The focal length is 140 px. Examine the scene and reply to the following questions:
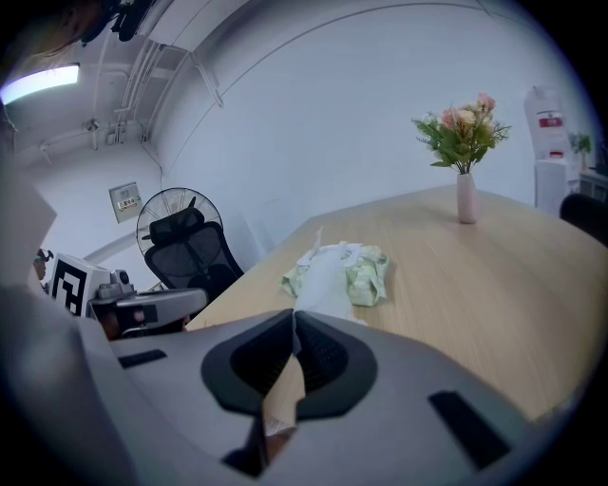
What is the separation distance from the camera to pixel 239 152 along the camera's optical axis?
1070mm

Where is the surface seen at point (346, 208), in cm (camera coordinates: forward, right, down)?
(90.8, 31.6, -22.5)

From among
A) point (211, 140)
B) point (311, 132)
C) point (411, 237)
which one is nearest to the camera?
point (411, 237)

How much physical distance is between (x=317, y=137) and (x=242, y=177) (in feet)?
2.373

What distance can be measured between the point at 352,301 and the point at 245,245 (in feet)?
4.928

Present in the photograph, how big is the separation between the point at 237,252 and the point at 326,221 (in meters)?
1.298

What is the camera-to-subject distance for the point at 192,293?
0.140 meters

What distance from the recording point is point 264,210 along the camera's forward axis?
1221 millimetres

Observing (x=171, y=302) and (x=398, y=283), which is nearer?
(x=171, y=302)

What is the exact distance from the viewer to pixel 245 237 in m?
1.479

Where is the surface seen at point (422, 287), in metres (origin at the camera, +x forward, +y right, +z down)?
(0.173, 0.188, 0.068)

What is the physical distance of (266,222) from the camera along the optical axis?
1272 mm

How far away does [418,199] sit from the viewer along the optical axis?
53.8cm

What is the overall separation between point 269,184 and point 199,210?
2.043 ft

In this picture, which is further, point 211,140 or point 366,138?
point 211,140

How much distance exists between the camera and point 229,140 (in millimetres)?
1056

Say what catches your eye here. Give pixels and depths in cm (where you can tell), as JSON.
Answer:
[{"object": "pack", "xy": [366, 276], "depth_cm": 17.8}, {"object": "wipe", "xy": [323, 284]}]

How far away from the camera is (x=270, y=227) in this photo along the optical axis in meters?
1.276
